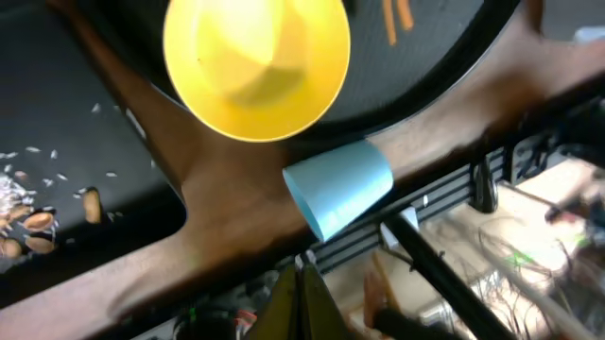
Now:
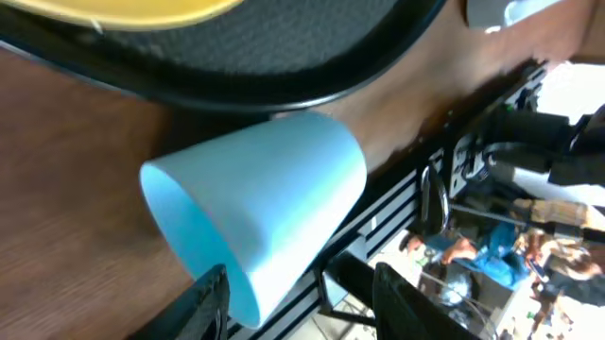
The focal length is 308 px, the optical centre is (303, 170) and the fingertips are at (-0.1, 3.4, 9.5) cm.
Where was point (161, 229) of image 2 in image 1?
[290, 192]
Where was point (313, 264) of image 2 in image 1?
[372, 221]
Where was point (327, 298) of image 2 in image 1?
[384, 241]
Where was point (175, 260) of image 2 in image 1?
[296, 206]
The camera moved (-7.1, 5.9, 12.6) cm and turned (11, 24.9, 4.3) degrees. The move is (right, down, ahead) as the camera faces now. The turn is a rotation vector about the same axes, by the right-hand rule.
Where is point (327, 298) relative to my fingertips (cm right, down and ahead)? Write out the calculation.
In image 1: (384, 241)
Lens distortion: small
With the camera's turn undone = (384, 241) rotated by (-11, -24.9, -4.3) degrees = (256, 304)
Disparity in x = 256 − 327 = -71 px
Pixels from centre = 256 − 303 = -47 px
Depth = (focal length × move right − pixels from centre × move ahead) ÷ disparity = (308 × (-7.1) − (-47) × 12.6) ÷ (-71) = (-2186.8 − (-592.2)) ÷ (-71) = -1594.6 ÷ (-71) = 22.5 cm
Right of the camera = (x − centre x) × depth ÷ focal length = (327 − 303) × 22.5 ÷ 308 = 1.8 cm
Down from the camera = (y − centre y) × depth ÷ focal length = (298 − 170) × 22.5 ÷ 308 = 9.4 cm
Offset = (right, down, depth) − fingertips = (1.8, 9.4, 22.5) − (-0.1, 3.4, 9.5) = (1.9, 6.0, 13.0) cm
Between the fingers? no
